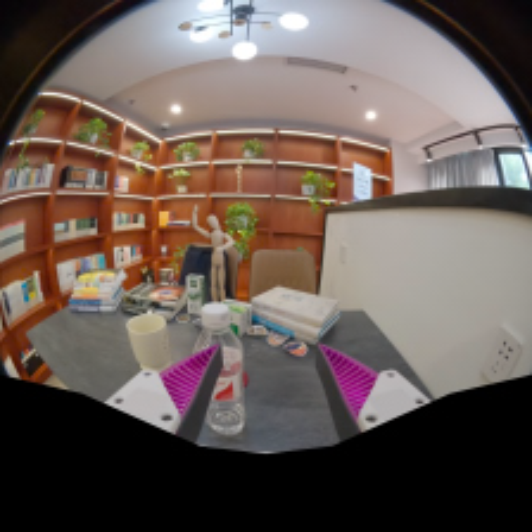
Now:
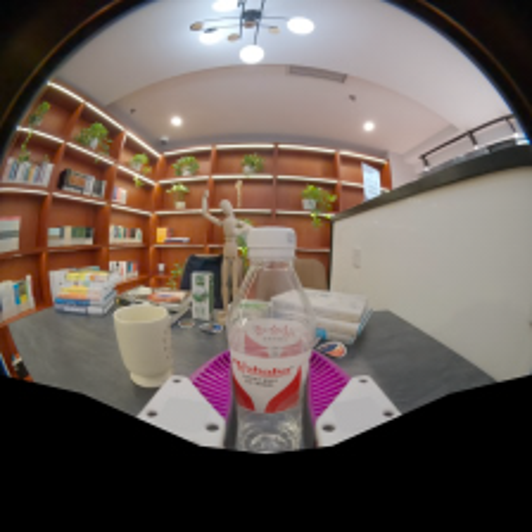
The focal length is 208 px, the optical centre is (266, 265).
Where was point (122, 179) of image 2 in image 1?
[124, 167]
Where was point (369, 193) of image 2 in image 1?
[358, 193]
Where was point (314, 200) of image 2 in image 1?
[313, 186]
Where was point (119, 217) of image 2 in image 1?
[122, 204]
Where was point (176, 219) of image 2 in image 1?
[178, 203]
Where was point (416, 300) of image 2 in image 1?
[385, 307]
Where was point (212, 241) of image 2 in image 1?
hidden
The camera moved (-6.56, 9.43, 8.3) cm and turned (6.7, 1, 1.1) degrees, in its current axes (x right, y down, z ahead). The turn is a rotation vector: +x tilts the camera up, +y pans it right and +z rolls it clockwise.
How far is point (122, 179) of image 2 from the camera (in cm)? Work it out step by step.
Same point in image 1: (124, 167)
Lens distortion: too large to triangulate
Estimated depth ~ 184.1 cm
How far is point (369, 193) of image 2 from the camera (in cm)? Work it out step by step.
Same point in image 1: (358, 193)
Lens distortion: too large to triangulate
Estimated depth ~ 89.1 cm
